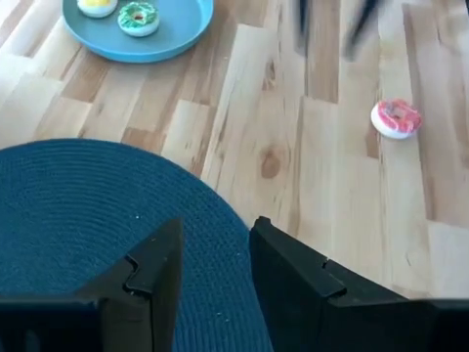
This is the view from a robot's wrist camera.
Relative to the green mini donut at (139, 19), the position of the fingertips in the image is lower.
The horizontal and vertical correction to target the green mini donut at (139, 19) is 3 inches left and 4 inches up.
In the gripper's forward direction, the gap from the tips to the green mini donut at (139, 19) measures 13 inches.
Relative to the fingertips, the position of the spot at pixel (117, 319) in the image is lower.
